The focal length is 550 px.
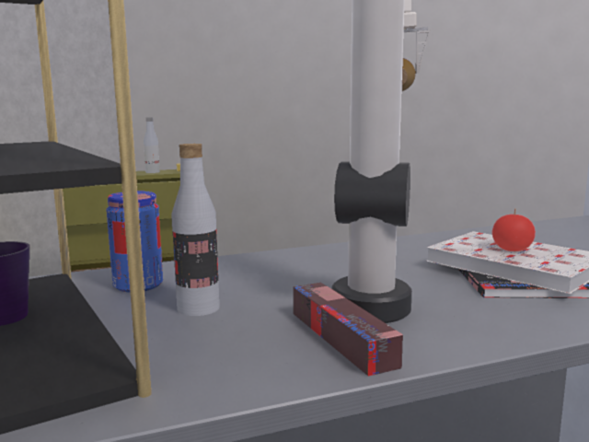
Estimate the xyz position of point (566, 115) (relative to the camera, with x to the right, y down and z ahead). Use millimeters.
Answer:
(1223, -474, 2548)

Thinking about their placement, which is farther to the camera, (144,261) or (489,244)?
(489,244)

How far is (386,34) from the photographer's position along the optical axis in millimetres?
668

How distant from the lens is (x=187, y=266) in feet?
2.418

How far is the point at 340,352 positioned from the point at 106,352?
10.44 inches

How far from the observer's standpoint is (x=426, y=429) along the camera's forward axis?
78.76 inches

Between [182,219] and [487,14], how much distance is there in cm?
236.6

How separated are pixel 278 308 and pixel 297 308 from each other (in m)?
0.049

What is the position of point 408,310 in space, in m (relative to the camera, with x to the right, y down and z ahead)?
(0.150, 0.119, 0.741)

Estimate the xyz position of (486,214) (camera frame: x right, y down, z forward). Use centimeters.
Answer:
(95.3, -3.4, 279.6)

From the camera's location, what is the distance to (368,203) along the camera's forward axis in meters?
0.702

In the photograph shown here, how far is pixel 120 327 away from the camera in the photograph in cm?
71.4

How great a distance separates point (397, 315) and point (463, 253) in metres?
0.238

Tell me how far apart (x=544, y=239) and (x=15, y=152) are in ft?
3.215

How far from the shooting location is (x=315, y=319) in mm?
693

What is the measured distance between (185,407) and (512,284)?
53.3 cm

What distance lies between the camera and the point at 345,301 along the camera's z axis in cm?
69.1

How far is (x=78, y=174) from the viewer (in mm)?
479

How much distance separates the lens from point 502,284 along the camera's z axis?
83.0 centimetres
